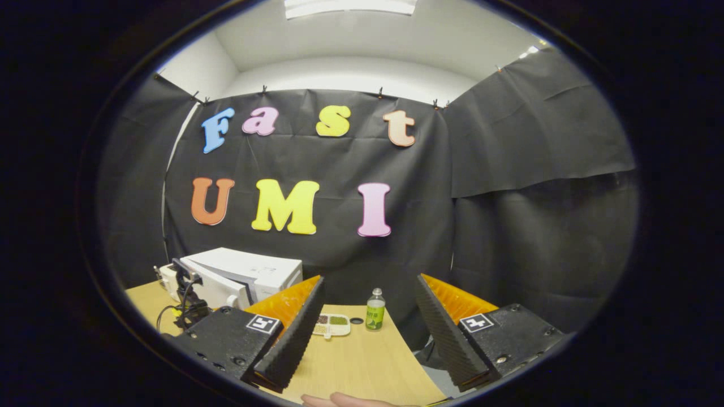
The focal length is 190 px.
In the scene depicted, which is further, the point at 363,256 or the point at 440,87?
the point at 440,87

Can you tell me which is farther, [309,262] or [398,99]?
[398,99]

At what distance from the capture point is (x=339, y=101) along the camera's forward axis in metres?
0.965

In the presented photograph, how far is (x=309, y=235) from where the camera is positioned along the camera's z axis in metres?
0.872

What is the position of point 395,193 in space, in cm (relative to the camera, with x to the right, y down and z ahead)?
(16.6, -7.8, 92.3)

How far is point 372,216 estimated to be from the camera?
2.978ft

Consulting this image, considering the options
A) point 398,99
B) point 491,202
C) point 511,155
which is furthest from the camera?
point 398,99

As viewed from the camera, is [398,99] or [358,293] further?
[398,99]

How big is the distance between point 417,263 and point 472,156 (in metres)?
0.705

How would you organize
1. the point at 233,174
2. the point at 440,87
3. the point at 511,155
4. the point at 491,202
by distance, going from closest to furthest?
the point at 511,155
the point at 491,202
the point at 233,174
the point at 440,87

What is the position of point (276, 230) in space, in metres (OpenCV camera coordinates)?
(-0.451, 0.141, 0.853)

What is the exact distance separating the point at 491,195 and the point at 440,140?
54.2 cm

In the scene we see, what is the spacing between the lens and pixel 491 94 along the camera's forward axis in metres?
0.569

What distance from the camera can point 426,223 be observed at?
3.042 ft

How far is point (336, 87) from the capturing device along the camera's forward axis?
1.067m

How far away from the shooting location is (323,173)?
92.1cm

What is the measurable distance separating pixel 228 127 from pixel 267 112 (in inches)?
10.77

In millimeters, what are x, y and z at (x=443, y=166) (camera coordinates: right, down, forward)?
(468, -270, 970)

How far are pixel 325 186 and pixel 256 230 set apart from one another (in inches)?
18.28

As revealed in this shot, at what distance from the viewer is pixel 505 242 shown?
22.16 inches

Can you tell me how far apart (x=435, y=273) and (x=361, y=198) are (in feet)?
2.066

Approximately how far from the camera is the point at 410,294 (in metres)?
0.883

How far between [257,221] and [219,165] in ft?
1.473
